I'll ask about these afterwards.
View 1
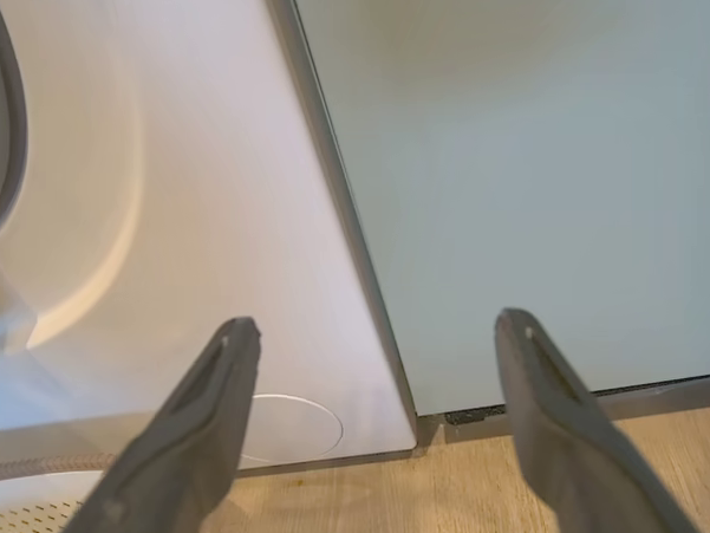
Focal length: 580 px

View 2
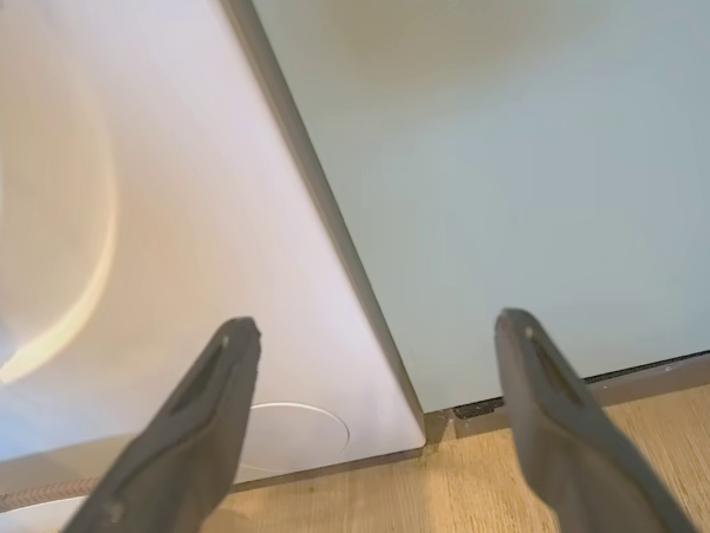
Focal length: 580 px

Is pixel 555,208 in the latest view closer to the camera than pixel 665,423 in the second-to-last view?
Yep.
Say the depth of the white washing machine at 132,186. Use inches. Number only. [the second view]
11.9
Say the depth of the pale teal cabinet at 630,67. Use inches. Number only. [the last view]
10.3
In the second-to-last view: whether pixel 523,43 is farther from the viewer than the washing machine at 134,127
Nope.
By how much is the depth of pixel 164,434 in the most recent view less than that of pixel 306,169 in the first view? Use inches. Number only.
8.8
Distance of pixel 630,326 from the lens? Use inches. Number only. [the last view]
15.4
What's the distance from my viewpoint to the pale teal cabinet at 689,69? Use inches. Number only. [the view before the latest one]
10.3
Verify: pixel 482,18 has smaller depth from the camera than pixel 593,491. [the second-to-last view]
Nope.
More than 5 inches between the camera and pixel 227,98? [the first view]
Yep.
